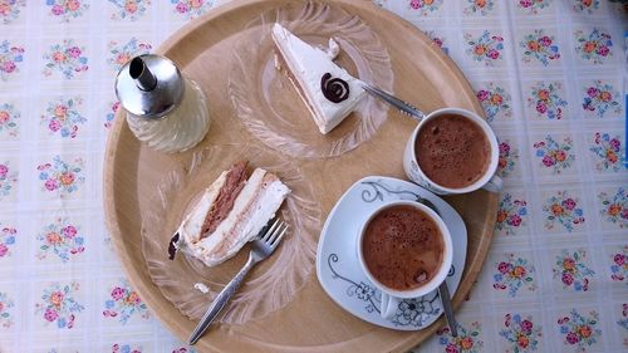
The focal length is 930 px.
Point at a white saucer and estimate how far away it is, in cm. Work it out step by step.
Location: (346, 258)
Endpoints: (358, 181), (403, 329)
Size in pixels = √((403 - 358)² + (329 - 181)²) = 155 px
Physical size ≈ 14.6 cm
Distance from the camera = focal length · physical size / size in pixels = 930 · 14.6 / 155 = 87.6 cm
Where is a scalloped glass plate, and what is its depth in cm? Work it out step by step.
Location: (215, 278)
Endpoints: (142, 243), (317, 235)
Size in pixels = √((317 - 142)² + (243 - 235)²) = 175 px
Physical size ≈ 16.6 cm
Distance from the camera = focal length · physical size / size in pixels = 930 · 16.6 / 175 = 88.2 cm
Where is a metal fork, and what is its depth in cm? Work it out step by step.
Location: (232, 287)
Endpoints: (190, 344), (281, 220)
Size in pixels = √((281 - 190)² + (344 - 220)²) = 154 px
Physical size ≈ 14.6 cm
Distance from the camera = focal length · physical size / size in pixels = 930 · 14.6 / 154 = 88.2 cm
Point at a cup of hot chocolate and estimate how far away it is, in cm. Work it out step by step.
Location: (405, 251)
Endpoints: (389, 317), (410, 201)
Size in pixels = √((410 - 389)² + (317 - 201)²) = 118 px
Physical size ≈ 10.6 cm
Distance from the camera = focal length · physical size / size in pixels = 930 · 10.6 / 118 = 83.5 cm
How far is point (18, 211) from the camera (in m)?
0.898
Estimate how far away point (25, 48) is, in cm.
93.3
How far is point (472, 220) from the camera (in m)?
0.902
